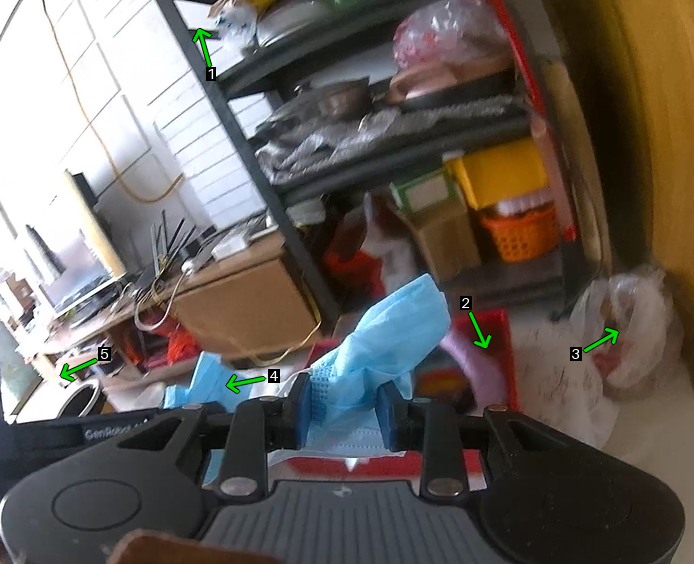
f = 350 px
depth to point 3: 51 centimetres
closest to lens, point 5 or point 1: point 1
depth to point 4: 24 centimetres
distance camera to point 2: 43 centimetres
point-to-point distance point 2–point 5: 214 centimetres
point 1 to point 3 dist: 103 centimetres
